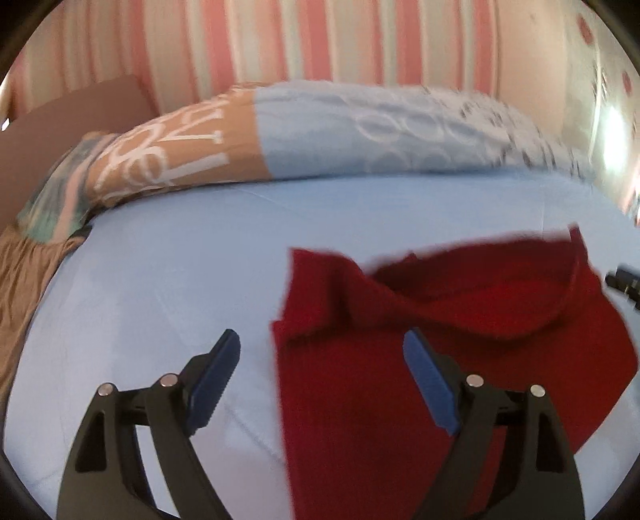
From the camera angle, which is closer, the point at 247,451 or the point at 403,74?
the point at 247,451

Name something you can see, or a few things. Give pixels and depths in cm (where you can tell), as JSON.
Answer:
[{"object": "red knitted sweater", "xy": [459, 320]}, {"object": "light blue bedsheet", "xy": [159, 280], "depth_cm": 29.3}]

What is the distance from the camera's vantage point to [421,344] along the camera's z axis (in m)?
0.096

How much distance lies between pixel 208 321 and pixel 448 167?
20.32 inches

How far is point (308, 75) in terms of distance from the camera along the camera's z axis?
1.037 meters

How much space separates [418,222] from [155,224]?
1.558 ft

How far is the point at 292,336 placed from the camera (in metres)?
0.203

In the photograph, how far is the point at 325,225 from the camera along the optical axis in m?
0.349

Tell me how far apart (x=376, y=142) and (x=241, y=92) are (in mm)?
367

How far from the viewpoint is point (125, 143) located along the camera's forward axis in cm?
44.0

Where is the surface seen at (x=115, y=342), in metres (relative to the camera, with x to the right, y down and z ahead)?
(-0.256, 0.100, 0.218)

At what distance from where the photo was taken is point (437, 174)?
45.9 centimetres

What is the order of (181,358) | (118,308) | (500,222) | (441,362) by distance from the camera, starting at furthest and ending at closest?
(500,222) → (118,308) → (181,358) → (441,362)

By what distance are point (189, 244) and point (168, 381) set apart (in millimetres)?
326

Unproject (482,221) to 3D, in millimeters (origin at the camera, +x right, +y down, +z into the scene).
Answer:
(263, -68, 332)

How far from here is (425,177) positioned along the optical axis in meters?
0.449

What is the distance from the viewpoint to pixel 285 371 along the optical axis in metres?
0.182

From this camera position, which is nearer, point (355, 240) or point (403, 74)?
point (355, 240)
